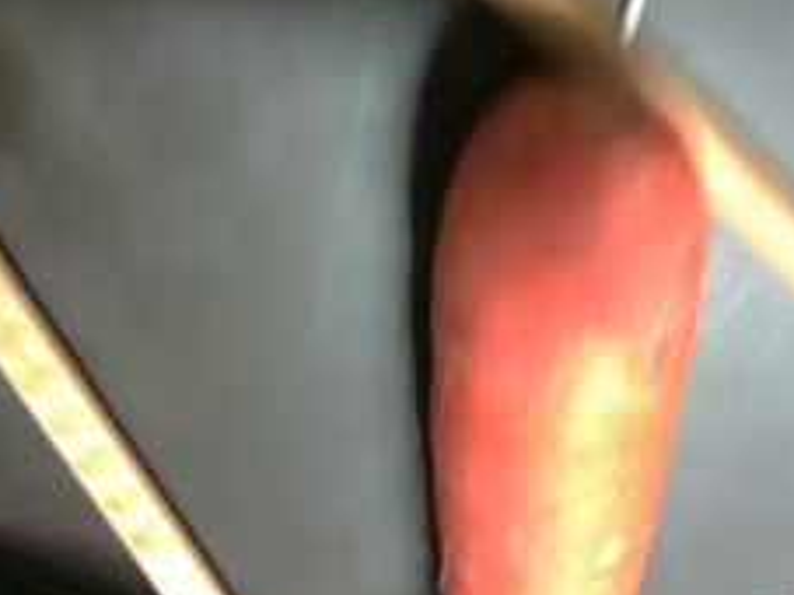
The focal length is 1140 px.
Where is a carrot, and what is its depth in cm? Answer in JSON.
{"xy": [568, 278], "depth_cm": 12.3}
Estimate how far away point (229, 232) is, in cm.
13.9
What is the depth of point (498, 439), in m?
0.136
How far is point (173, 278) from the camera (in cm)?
14.1
